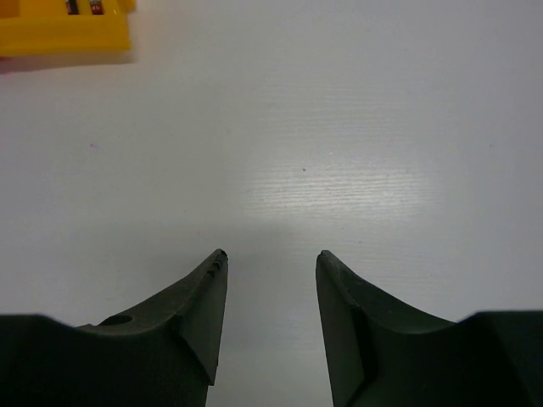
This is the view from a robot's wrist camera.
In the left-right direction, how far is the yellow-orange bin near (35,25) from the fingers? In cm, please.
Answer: 19.2 cm to the left
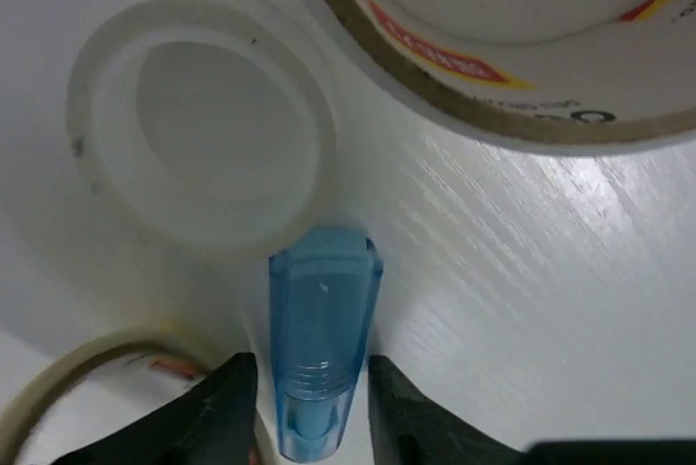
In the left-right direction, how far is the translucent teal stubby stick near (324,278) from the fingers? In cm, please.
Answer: 0.5 cm to the right
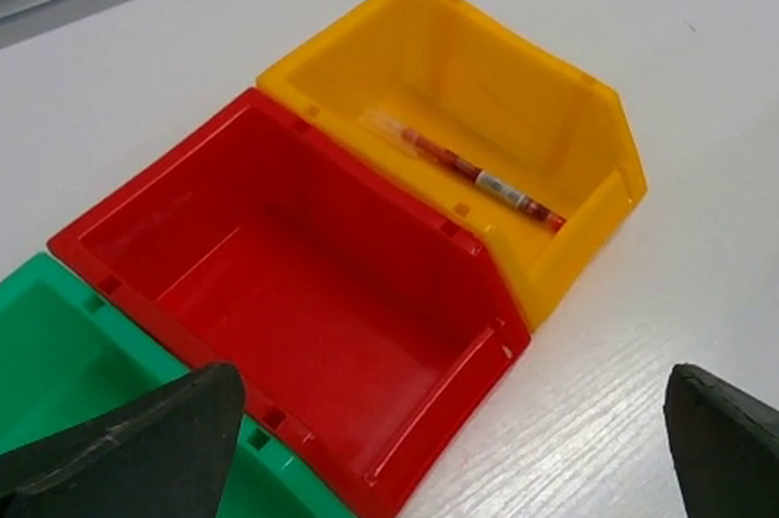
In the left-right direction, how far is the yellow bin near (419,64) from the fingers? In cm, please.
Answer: 2.8 cm to the left
